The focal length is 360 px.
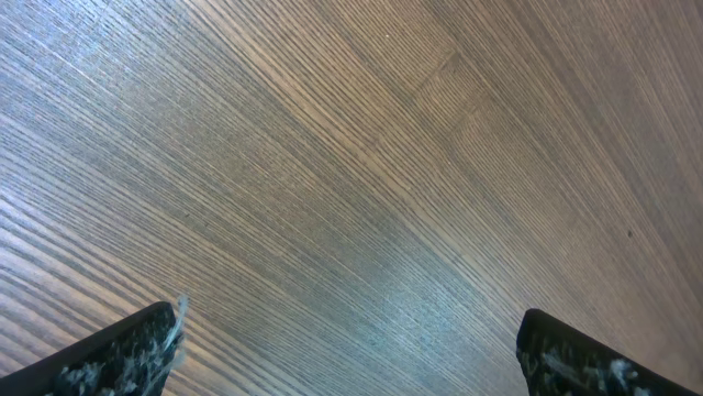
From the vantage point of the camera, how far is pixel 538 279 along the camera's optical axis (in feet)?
0.923

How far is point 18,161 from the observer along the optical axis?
0.532ft

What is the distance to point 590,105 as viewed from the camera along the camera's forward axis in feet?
0.875

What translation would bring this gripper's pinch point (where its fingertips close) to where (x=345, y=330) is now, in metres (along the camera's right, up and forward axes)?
(-0.004, -0.052, 0.138)

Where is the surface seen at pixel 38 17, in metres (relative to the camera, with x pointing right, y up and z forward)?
(-0.138, 0.080, 0.156)

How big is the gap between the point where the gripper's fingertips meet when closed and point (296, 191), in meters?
0.121

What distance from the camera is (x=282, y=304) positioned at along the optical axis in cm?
21.6

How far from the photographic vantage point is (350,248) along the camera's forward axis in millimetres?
224

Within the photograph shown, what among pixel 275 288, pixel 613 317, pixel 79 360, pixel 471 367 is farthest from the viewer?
pixel 613 317

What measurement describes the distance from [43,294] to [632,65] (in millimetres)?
412

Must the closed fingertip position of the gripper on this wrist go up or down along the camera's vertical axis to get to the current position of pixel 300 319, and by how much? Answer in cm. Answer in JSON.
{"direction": "down", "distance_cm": 4.1}

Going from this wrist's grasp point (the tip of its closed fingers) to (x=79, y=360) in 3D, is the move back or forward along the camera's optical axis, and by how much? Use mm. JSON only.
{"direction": "back", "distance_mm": 32}

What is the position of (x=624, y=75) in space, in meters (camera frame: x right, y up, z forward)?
(0.211, 0.096, 0.273)

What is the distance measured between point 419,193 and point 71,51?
19.7cm

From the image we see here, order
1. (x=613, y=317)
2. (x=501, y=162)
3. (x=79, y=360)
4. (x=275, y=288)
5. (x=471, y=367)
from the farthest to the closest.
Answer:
(x=613, y=317), (x=471, y=367), (x=501, y=162), (x=275, y=288), (x=79, y=360)

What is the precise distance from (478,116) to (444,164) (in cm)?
4.0

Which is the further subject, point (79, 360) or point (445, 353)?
point (445, 353)

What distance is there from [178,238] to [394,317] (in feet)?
0.479

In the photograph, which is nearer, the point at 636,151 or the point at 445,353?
the point at 445,353

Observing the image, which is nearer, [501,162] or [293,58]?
[293,58]

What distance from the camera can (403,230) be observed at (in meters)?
0.234

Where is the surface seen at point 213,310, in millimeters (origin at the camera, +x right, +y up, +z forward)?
(-79, -64, 203)

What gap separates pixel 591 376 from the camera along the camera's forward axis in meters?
0.068

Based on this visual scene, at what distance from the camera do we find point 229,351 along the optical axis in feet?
0.689

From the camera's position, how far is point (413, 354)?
0.254 meters

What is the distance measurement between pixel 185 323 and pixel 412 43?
209mm

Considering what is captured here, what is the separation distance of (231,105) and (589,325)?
0.340 m
